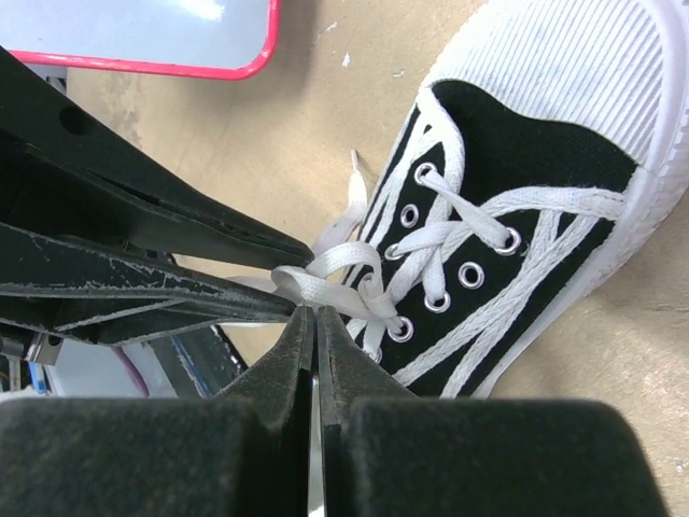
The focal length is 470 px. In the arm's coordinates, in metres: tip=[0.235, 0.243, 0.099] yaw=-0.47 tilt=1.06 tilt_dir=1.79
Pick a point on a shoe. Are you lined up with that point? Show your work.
Shoe: at (554, 142)
Going straight down, the gripper lands at: (355, 305)
Offset right in the image ≈ 0.052 m
Offset up in the image ≈ 0.053 m
Image right, in the arm's axes = (cos(yaw), sin(yaw)) = (cos(-0.47), sin(-0.47)) = (0.892, -0.453)
Image up, in the arm's axes = (-sin(yaw), cos(yaw)) = (0.453, 0.892)
Move = offset right · image right + offset up · image up = 0.052 · (0.892, -0.453) + 0.053 · (0.453, 0.892) = (0.070, 0.024) m
Goal = tip + move = (0.235, 0.243) + (0.070, 0.024) = (0.305, 0.267) m
Length of the move = √(0.070² + 0.024²) = 0.074 m
Lined up (within 0.02 m)? 0.074 ≥ 0.02, so no
